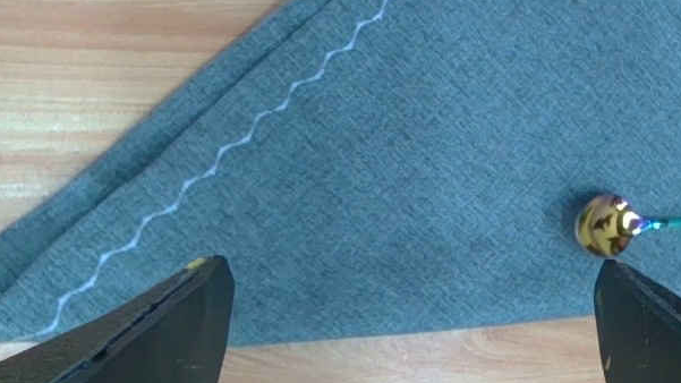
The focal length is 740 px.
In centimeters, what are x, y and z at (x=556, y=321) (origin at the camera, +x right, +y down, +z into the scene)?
(11.7, 7.0, 38.8)

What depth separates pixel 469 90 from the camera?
374mm

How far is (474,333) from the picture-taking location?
0.376 m

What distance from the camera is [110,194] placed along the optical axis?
1.088 ft

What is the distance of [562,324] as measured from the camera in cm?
38.9

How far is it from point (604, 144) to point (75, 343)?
13.69 inches

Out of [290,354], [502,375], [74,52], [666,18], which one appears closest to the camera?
[74,52]

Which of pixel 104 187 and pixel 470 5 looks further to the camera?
pixel 470 5

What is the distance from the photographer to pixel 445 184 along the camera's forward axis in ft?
1.216

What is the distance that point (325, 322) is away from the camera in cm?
35.3

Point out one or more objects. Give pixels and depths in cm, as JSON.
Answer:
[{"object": "spoon", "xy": [675, 222], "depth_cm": 40.3}]

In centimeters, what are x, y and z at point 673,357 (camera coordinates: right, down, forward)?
(4.7, 2.4, 10.0)

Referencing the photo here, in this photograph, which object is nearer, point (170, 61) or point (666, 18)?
point (170, 61)

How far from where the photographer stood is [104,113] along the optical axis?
332 mm

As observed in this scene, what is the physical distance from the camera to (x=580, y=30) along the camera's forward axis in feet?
1.281

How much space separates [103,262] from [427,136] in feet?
0.530

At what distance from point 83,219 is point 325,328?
4.67 inches

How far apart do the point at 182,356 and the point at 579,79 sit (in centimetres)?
32.3
